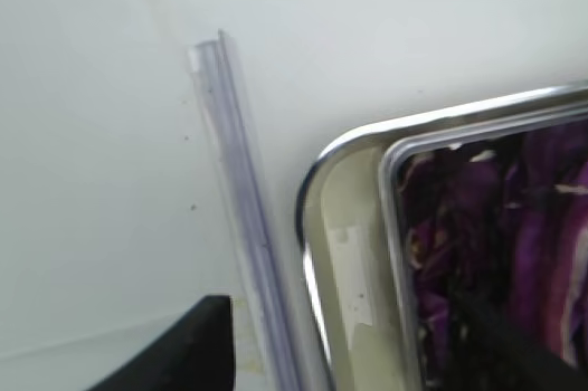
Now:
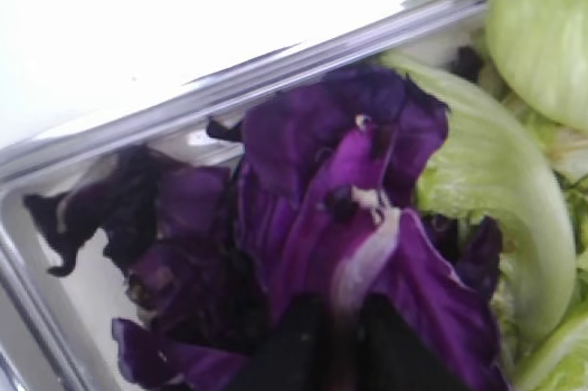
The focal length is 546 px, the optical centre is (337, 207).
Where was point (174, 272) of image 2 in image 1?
[449, 235]
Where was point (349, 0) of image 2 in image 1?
[584, 59]
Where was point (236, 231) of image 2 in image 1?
[499, 213]
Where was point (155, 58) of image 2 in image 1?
[438, 78]
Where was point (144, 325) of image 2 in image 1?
[410, 273]
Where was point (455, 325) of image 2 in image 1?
out of view
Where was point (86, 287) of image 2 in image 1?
[345, 241]
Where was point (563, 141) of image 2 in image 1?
out of view
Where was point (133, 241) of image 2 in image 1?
[429, 208]
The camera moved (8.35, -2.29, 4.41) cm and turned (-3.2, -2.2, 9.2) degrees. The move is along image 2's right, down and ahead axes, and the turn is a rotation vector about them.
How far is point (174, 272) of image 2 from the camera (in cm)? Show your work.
Same point in image 1: (449, 235)
Lens distortion: small
With the camera's turn undone = (449, 235) rotated by (3.2, 2.2, -9.2) degrees = (472, 185)
Disparity in x = 472 − 174 = 298 px
Pixels from centre = 472 − 337 = 135 px
Depth = (focal length × move right − pixels from centre × move ahead) ÷ disparity = (546 × 8.35 − 135 × 4.41) ÷ 298 = (4559.1 − 595.35) ÷ 298 = 3963.75 ÷ 298 = 13.3 cm
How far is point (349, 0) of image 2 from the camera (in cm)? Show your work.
Same point in image 1: (584, 59)
Lens distortion: small
With the camera's turn undone = (584, 59) rotated by (3.2, 2.2, -9.2) degrees = (584, -18)
Disparity in x = 584 − 349 = 235 px
Pixels from centre = 584 − 337 = 247 px
Depth = (focal length × move right − pixels from centre × move ahead) ÷ disparity = (546 × 8.35 − 247 × 4.41) ÷ 235 = (4559.1 − 1089.27) ÷ 235 = 3469.83 ÷ 235 = 14.8 cm
